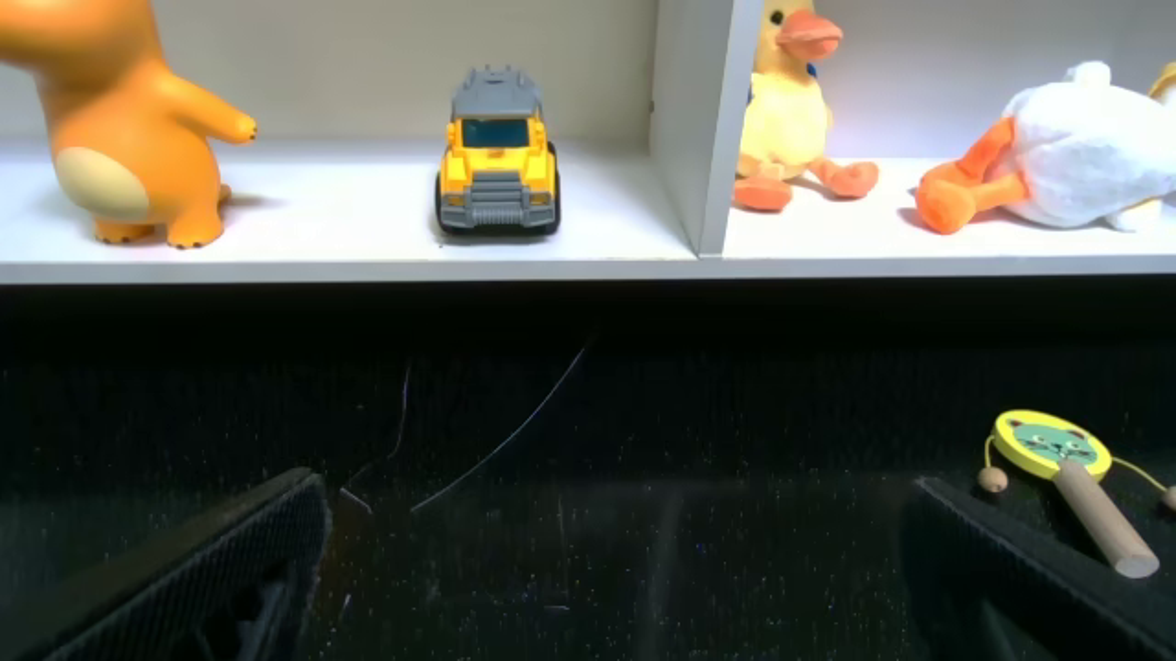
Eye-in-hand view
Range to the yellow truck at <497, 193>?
28.1 centimeters
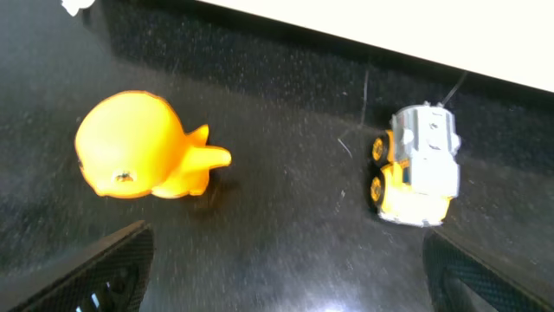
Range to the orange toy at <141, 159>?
17.1 centimeters
